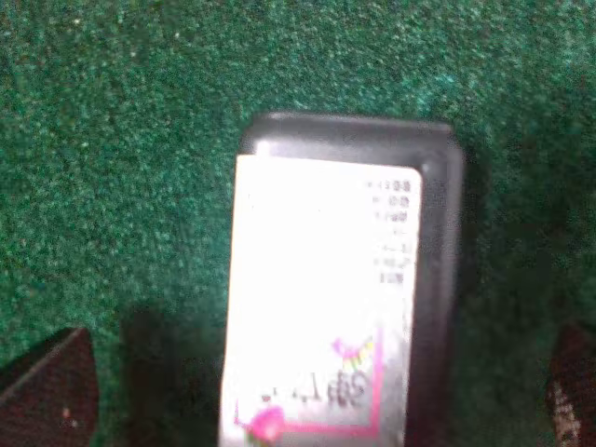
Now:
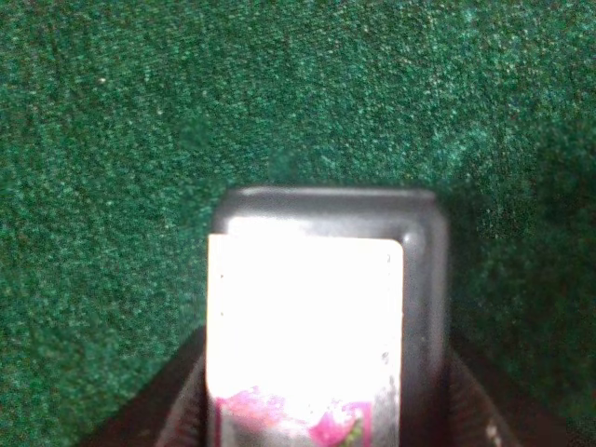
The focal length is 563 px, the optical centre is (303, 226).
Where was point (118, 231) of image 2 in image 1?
[93, 172]
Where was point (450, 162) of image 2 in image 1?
[418, 107]
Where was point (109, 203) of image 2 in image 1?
[84, 145]
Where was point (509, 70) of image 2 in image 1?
[474, 16]
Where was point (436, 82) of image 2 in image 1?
[404, 27]
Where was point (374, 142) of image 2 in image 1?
[345, 86]
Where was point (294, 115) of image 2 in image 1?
[266, 59]
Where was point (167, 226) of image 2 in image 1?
[141, 168]
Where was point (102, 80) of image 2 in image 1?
[76, 21]
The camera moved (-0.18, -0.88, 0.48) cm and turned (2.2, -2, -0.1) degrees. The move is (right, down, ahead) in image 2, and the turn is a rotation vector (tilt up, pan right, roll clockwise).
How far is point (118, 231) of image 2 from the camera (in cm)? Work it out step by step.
Match in image 1: (93, 172)
Lens distortion: small
Without the rotation = (93, 172) rotated by (-2.2, 2, 0.1) degrees = (116, 194)
Disparity in y = 194 - 231 = -37 px
Pixels from centre = 194 - 226 = -32 px
Depth = (focal length * move down - pixels from centre * move ahead) / disparity = (563 * (-0.88) - (-32) * 0.48) / (-37) = (-495.44 - (-15.36)) / (-37) = -480.08 / (-37) = 13.0 cm
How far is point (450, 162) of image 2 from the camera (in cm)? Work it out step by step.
Match in image 1: (418, 107)
Lens distortion: small
Without the rotation = (418, 107) rotated by (-2.2, 2, 0.1) degrees = (438, 129)
Disparity in y = 129 - 162 = -33 px
Pixels from centre = 129 - 226 = -97 px
Depth = (focal length * move down - pixels from centre * move ahead) / disparity = (563 * (-0.88) - (-97) * 0.48) / (-33) = (-495.44 - (-46.56)) / (-33) = -448.88 / (-33) = 13.6 cm
